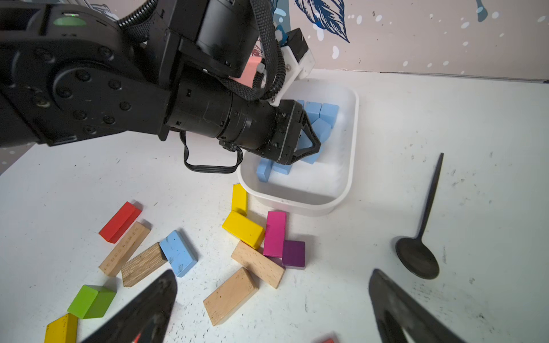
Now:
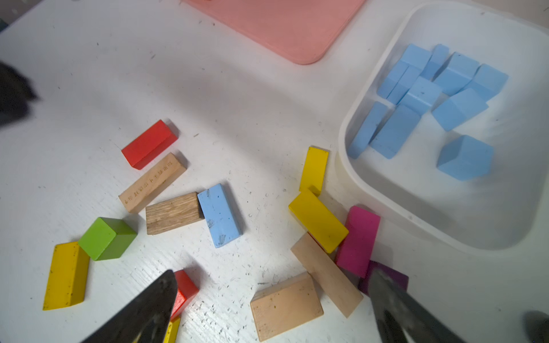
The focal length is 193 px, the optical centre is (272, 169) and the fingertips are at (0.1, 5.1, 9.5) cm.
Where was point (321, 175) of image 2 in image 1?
[244, 199]
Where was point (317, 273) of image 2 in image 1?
[250, 265]
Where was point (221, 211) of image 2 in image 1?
[178, 249]
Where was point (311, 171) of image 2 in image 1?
[236, 199]
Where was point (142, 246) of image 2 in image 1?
[121, 300]
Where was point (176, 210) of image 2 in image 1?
[144, 260]
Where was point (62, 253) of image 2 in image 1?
[53, 329]
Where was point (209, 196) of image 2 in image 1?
[168, 241]
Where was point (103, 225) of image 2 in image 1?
[87, 289]
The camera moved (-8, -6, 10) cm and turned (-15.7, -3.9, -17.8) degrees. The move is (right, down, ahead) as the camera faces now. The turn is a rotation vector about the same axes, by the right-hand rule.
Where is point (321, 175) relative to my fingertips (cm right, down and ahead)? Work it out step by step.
Same point in image 1: (244, 199)
Lens distortion: small
With the camera's turn undone = (244, 199) rotated by (15.7, 3.9, 17.8) degrees = (258, 139)
Parallax in x = 258 − 321 = -63 px
Pixels from centre = 258 − 272 = -14 px
Depth = (focal length × move right − pixels from centre × move ahead) ÷ parallax = (193 × (-8) − (-14) × 10) ÷ (-63) = (-1544 − (-140)) ÷ (-63) = -1404 ÷ (-63) = 22.3 cm
Right of the camera = (x − centre x) × depth ÷ focal length = (321 − 272) × 22.3 ÷ 193 = 5.7 cm
Down from the camera = (y − centre y) × depth ÷ focal length = (175 − 169) × 22.3 ÷ 193 = 0.7 cm
From the fingertips = (right, down, depth) − fingertips = (5.7, 0.7, 22.3) − (0.1, 5.1, 9.5) = (5.6, -4.4, 12.8) cm
If I closed now, would that point be between the fingertips? no
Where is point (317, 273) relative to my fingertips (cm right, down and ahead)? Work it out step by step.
Same point in image 1: (250, 265)
Lens distortion: small
With the camera's turn undone = (250, 265) rotated by (15.7, 3.9, 17.8) degrees = (246, 198)
Parallax in y = 198 − 273 = -75 px
Pixels from centre = 198 − 169 = 29 px
Depth = (focal length × move down − pixels from centre × move ahead) ÷ parallax = (193 × (-6) − 29 × 10) ÷ (-75) = (-1158 − 290) ÷ (-75) = -1448 ÷ (-75) = 19.3 cm
Right of the camera ≈ 4.5 cm
Down from the camera ≈ 9.8 cm
From the fingertips = (right, down, depth) − fingertips = (4.5, 9.8, 19.3) − (0.1, 5.1, 9.5) = (4.4, 4.7, 9.8) cm
If I closed now, would that point be between the fingertips? no
